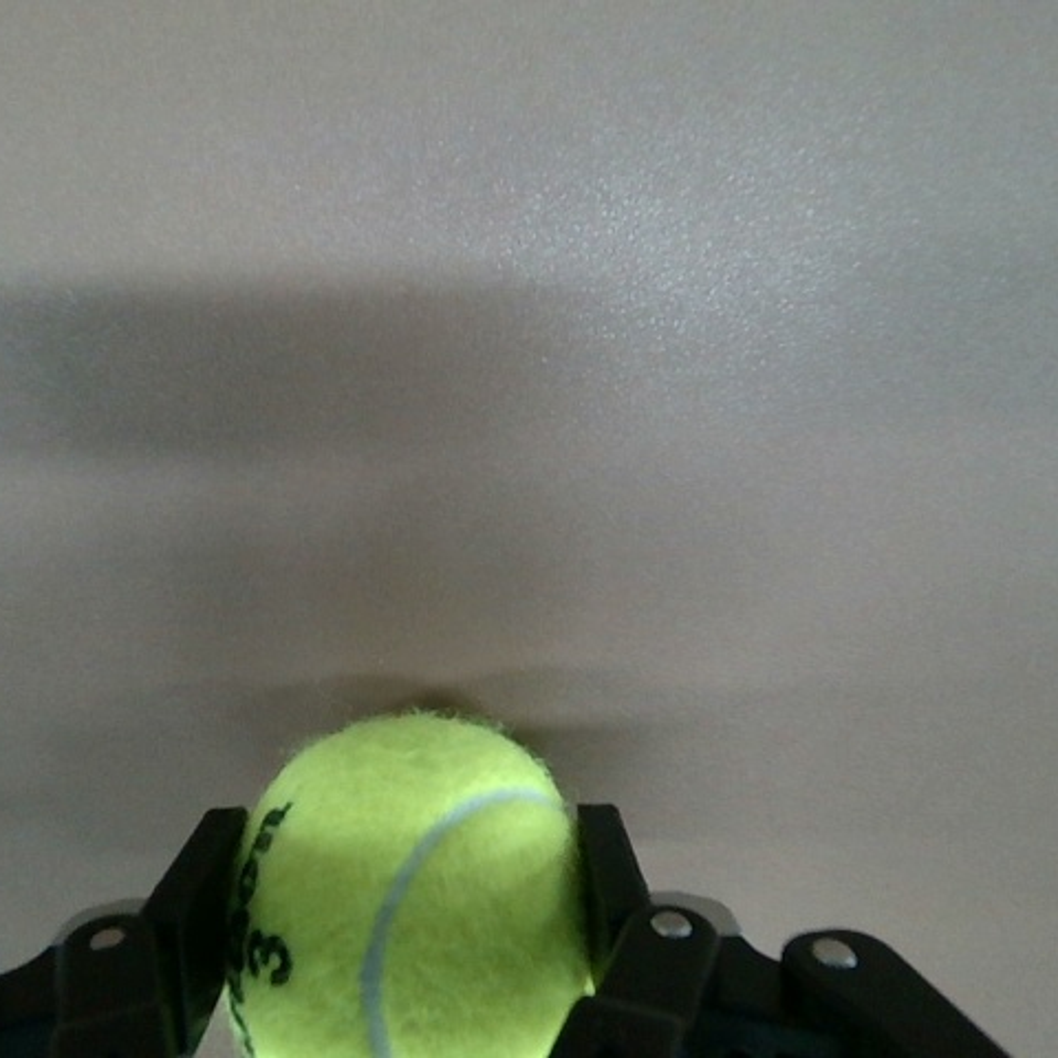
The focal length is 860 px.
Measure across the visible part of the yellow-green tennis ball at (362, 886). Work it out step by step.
Physical size ≈ 5.3 cm
Opposite edges: (236, 886), (578, 886)
Size in pixels = 578 - 236 = 342 px
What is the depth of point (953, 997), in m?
0.192
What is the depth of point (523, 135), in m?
0.146
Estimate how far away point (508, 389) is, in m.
0.157
